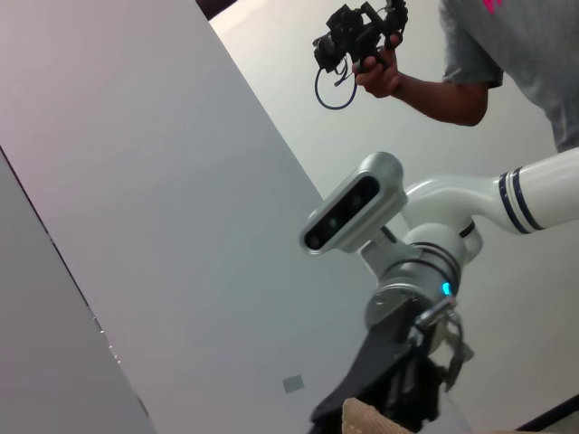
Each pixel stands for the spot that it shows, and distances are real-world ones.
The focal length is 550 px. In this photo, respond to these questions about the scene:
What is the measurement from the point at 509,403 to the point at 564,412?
0.264 metres

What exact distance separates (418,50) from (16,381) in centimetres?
193.7

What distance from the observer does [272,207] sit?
889 mm

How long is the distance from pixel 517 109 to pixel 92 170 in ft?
5.594

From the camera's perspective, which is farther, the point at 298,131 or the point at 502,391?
the point at 298,131

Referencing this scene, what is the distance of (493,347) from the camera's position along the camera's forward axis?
2117 millimetres

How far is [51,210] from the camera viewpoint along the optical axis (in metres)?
0.837

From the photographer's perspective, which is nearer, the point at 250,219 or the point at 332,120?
the point at 250,219

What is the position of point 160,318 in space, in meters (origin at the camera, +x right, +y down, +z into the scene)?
(-0.181, 0.147, 0.818)

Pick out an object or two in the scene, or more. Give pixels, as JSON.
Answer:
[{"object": "grey shirt", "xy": [516, 55]}]

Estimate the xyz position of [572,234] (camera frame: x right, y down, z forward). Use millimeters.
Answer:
(1156, 60, 2227)

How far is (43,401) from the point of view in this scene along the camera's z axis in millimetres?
752

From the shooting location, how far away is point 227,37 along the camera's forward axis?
274.8cm

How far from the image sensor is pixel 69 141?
87.0 centimetres

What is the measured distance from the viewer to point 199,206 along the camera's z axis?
0.871 metres

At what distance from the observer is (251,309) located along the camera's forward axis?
0.839 meters

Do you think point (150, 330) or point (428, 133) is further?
point (428, 133)

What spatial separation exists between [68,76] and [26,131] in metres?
0.113
